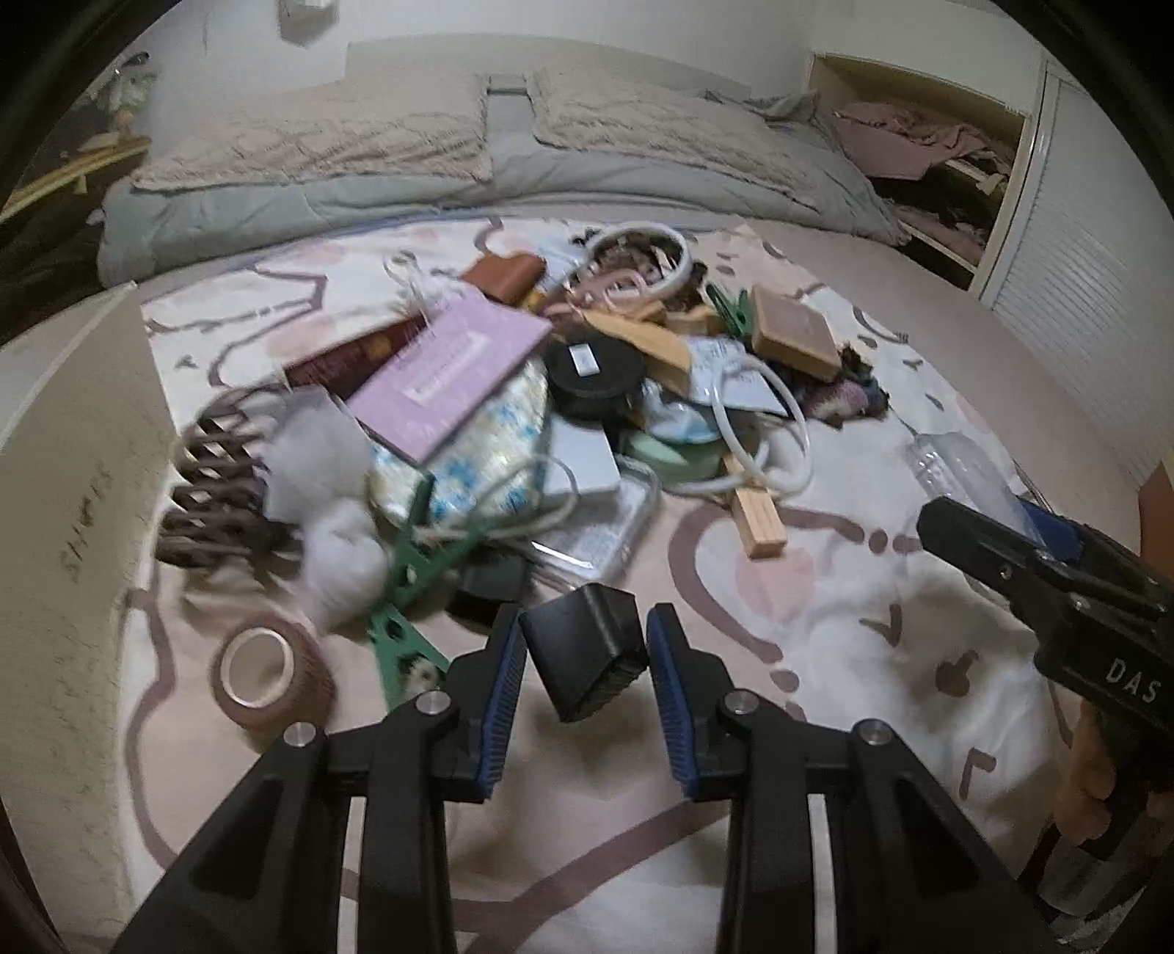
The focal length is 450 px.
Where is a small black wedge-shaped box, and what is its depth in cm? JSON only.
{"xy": [582, 649], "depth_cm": 10.4}
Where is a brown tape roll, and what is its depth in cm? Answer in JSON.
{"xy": [268, 674], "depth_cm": 11.4}
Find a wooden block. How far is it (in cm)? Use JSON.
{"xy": [763, 514], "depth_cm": 20.1}
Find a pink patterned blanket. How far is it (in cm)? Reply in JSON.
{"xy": [807, 587], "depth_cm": 18.3}
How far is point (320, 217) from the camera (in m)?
0.520
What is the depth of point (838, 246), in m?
0.733
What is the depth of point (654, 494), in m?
0.204
